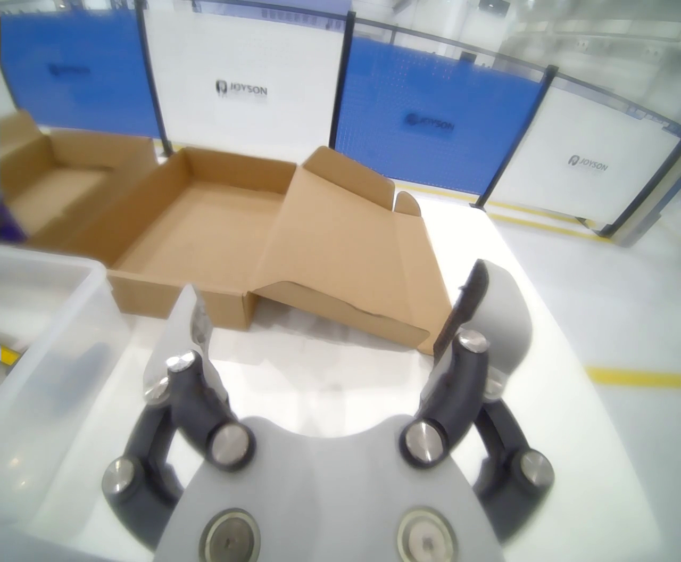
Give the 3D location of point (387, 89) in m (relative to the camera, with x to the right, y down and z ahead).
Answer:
(0.409, -1.363, 1.856)

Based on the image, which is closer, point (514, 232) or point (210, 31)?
point (210, 31)

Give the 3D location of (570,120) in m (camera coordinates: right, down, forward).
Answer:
(1.963, -1.247, 1.928)

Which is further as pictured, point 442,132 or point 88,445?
point 442,132

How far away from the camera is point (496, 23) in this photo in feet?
5.209

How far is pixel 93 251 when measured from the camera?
0.302 metres

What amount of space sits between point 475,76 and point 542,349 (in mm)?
2233

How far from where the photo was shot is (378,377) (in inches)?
11.04

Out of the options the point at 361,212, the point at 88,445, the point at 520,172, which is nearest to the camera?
the point at 88,445

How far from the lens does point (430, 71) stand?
5.792 feet

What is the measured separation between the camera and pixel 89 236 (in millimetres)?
295

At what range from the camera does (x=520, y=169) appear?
7.368 ft

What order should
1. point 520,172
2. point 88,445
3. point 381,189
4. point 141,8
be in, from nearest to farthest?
point 88,445 → point 381,189 → point 141,8 → point 520,172

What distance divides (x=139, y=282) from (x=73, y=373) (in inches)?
3.61

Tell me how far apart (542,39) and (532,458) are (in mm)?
2729

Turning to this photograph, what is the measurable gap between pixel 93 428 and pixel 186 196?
14.93 inches

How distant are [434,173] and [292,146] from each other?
4.252 feet

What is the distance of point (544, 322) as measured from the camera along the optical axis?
1.225 ft

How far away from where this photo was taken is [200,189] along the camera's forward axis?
0.482m

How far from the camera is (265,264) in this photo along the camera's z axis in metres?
0.283

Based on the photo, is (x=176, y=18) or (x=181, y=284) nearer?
(x=181, y=284)

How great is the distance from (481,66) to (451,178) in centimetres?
85.9

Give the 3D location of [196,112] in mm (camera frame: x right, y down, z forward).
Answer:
(-1117, -1303, 2026)
